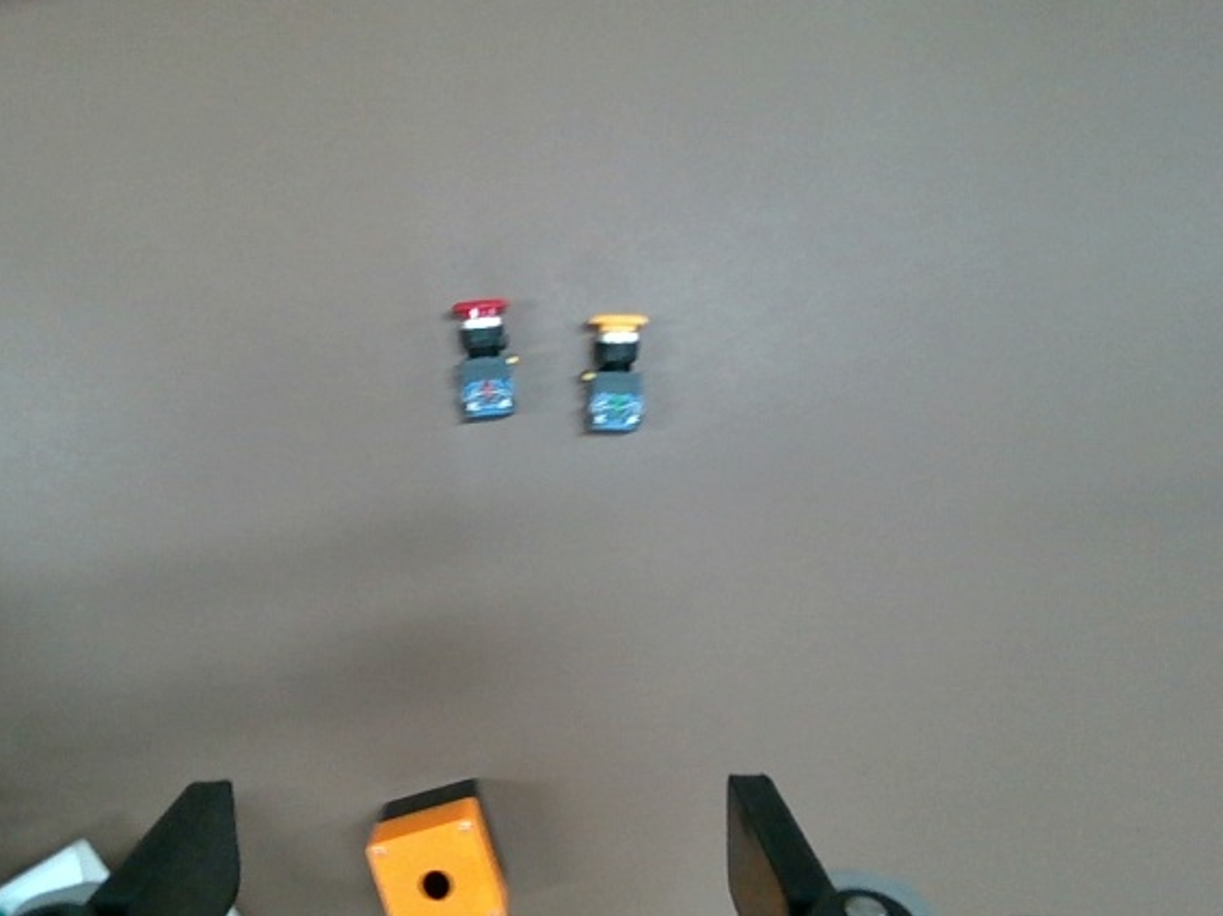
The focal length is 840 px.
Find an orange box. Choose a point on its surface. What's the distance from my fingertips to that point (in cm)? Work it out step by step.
Where the fingertips would meet: pixel (481, 793), depth ~ 16.4 cm
Orange box: pixel (439, 863), depth ~ 55.3 cm
Ahead = object depth - fingertip depth = 55.3 - 16.4 = 38.9 cm
Right of the fingertips ~ -5.4 cm
Down from the fingertips ~ 18.8 cm
Distance = sqrt(ahead**2 + right**2 + down**2) = sqrt(38.9**2 + (-5.4)**2 + 18.8**2) = 43.5 cm
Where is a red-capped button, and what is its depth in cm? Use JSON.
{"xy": [480, 368], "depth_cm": 55.3}
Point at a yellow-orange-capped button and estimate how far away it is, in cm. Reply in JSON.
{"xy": [616, 381], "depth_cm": 56.0}
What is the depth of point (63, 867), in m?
0.597
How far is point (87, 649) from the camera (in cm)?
59.9
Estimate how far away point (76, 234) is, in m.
0.571
